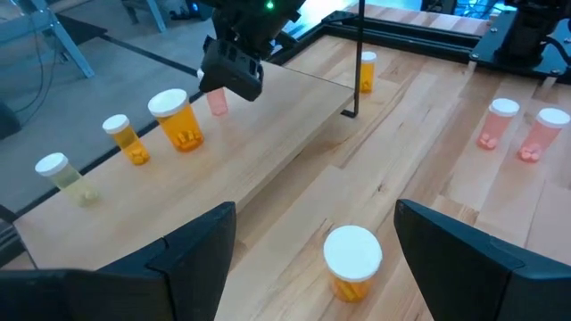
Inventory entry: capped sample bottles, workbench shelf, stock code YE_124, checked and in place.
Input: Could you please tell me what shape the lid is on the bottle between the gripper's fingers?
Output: Round and flat
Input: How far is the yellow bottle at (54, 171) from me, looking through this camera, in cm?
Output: ~28.4 cm.
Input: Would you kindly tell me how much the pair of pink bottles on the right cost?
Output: Can't tell from the photo
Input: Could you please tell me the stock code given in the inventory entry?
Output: The stock code in the entry is YE_124.
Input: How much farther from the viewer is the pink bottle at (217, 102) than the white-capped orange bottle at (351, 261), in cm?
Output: ~17.2 cm.
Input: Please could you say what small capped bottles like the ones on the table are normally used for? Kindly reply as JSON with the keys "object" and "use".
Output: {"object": "small capped bottle", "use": "storing pills or other small items"}
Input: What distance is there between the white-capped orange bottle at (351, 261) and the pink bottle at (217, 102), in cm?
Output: ~27.6 cm.
